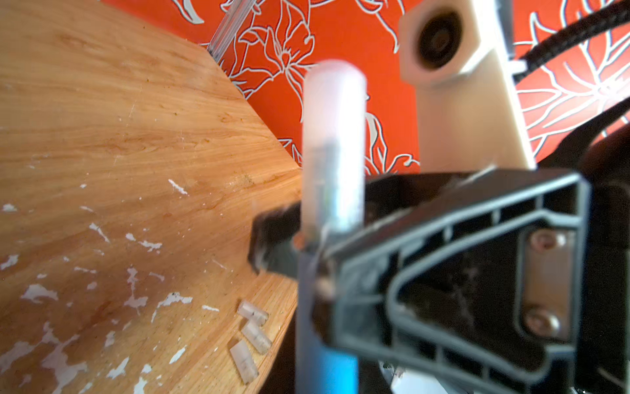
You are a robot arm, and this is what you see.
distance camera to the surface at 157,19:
55.1 cm.
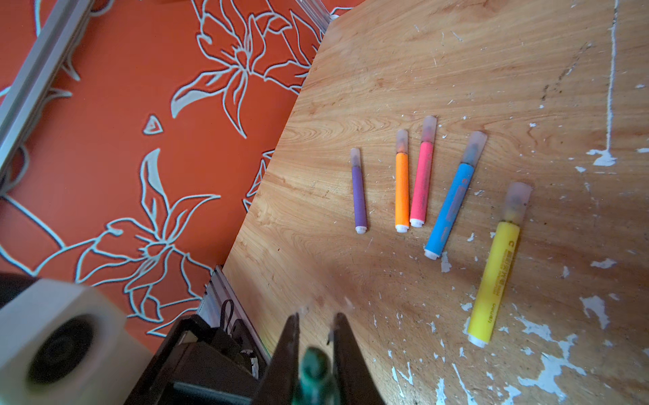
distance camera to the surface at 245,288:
47.7 cm.
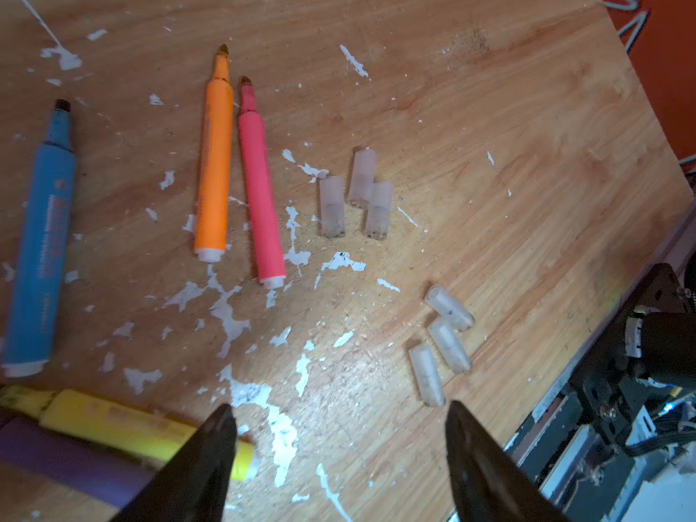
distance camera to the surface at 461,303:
23.2 cm.
